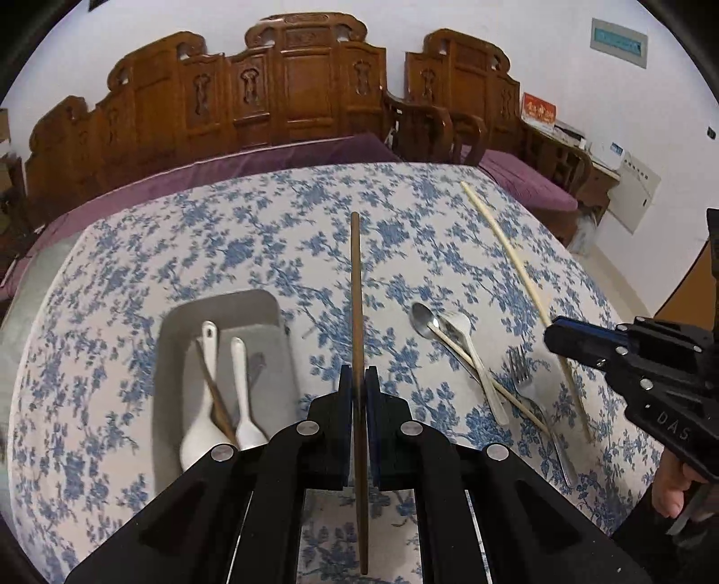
Measured from the camera, the farther of the blue-floral tablecloth at (252, 243) and the slim dark wooden chopstick at (356, 288) is the blue-floral tablecloth.
From the viewpoint of this photo, the grey rectangular tray at (265, 310) is 26.8 centimeters away.
Comparing how far the spot at (421, 349) and the spot at (188, 98) are from the camera, the farther is the spot at (188, 98).
The range from the camera to the spot at (236, 162) is 86.9 centimeters.
